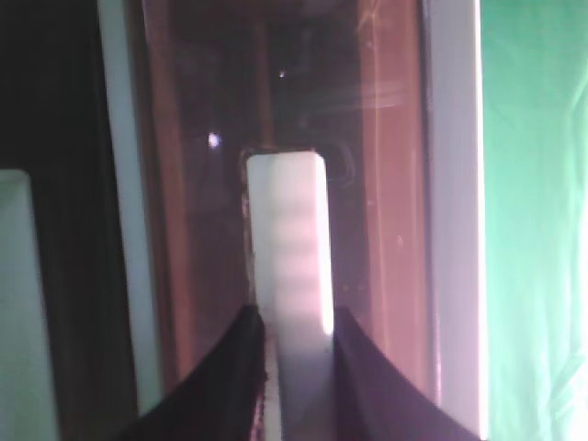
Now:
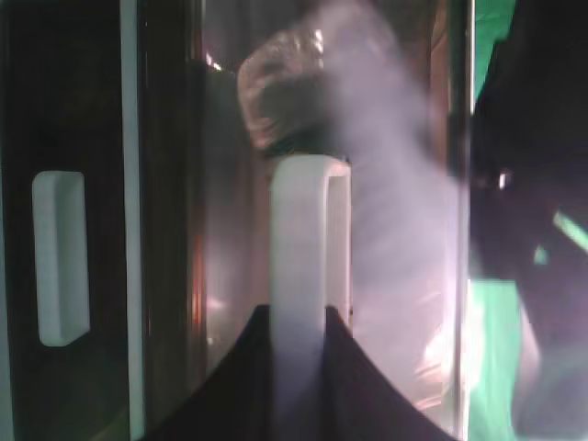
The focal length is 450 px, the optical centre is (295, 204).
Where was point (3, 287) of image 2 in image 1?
out of view
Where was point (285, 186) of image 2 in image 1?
moved
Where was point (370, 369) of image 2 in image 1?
on the gripper
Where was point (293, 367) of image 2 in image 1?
moved
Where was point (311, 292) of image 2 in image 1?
moved
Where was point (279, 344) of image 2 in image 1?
moved
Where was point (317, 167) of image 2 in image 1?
moved
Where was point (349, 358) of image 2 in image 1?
on the gripper
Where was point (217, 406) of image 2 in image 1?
on the gripper
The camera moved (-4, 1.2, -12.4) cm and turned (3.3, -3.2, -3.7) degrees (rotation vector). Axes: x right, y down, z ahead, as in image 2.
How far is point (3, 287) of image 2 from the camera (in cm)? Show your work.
Same point in image 1: out of view, so can't triangulate
Estimated depth ~ 27.4 cm
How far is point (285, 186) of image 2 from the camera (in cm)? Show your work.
Same point in image 1: it moved, so can't triangulate
Estimated depth ~ 9.7 cm
